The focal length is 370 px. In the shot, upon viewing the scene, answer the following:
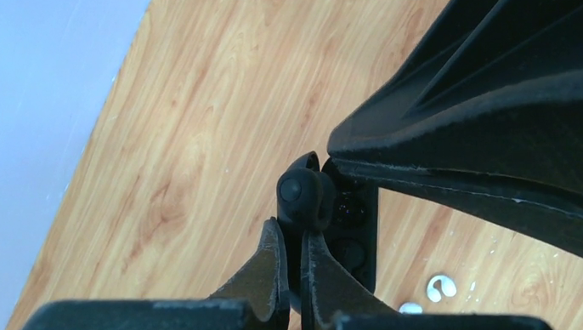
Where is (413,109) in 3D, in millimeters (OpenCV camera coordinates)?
(31, -14, 92)

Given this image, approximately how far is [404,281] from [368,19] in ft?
0.929

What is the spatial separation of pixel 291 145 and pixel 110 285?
29.2cm

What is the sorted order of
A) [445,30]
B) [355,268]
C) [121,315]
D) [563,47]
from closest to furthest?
[121,315] < [563,47] < [445,30] < [355,268]

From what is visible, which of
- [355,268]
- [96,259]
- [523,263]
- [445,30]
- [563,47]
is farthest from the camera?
[96,259]

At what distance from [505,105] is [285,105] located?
0.366 m

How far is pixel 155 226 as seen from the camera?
17.86 inches

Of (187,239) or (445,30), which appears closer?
(445,30)

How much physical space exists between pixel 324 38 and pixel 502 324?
16.46 inches

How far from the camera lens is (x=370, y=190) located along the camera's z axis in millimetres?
146

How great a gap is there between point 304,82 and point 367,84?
7.0 centimetres

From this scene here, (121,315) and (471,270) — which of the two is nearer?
(121,315)

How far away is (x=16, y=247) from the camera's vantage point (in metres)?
0.466

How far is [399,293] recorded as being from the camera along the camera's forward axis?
1.201 feet

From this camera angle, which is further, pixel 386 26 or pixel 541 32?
pixel 386 26

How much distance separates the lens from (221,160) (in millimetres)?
438

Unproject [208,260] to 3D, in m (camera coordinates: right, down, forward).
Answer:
(-0.097, 0.112, 0.429)

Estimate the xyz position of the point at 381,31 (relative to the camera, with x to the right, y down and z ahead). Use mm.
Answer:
(97, -145, 402)

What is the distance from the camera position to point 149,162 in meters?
0.465

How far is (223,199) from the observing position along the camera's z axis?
432mm

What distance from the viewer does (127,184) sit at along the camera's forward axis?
0.471 m

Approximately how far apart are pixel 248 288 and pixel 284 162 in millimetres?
340

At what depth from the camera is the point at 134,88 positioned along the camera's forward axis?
482 millimetres
